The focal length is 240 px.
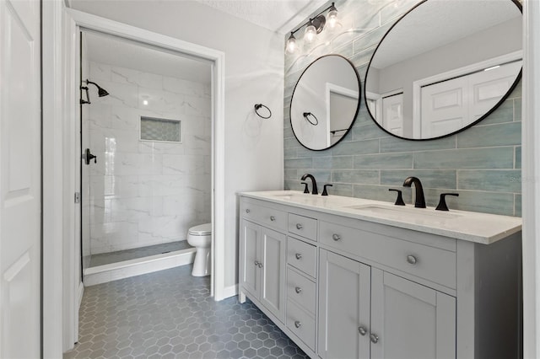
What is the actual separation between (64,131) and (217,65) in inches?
46.6

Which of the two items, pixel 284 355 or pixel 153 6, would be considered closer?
pixel 284 355

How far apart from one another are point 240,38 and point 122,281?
254 cm

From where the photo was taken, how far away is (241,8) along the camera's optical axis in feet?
6.68

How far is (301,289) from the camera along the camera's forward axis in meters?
1.41

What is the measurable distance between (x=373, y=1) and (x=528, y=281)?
1.80 meters

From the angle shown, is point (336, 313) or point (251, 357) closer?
point (336, 313)

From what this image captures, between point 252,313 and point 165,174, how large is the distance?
2368 mm

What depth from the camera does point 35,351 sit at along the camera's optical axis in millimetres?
1041

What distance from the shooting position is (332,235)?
4.01 feet

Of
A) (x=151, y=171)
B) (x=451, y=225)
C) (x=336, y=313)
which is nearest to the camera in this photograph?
(x=451, y=225)

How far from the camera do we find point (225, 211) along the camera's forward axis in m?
2.12

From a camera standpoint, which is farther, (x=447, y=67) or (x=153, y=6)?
(x=153, y=6)

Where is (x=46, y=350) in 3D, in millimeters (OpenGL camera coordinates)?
(-1035, -796, -1135)

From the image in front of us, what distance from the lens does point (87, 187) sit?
2.77 m

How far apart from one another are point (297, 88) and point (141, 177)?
2394 millimetres

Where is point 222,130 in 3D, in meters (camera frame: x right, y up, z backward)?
(-0.40, 0.42, -2.06)

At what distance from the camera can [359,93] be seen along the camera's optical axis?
1712mm

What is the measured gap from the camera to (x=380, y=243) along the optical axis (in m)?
1.00

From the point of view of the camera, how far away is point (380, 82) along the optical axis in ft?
5.25

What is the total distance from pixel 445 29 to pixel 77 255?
259 centimetres

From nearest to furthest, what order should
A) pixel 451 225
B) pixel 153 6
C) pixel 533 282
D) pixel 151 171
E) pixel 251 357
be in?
pixel 533 282
pixel 451 225
pixel 251 357
pixel 153 6
pixel 151 171

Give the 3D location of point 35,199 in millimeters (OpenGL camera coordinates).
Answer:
(-1004, -85, -1050)
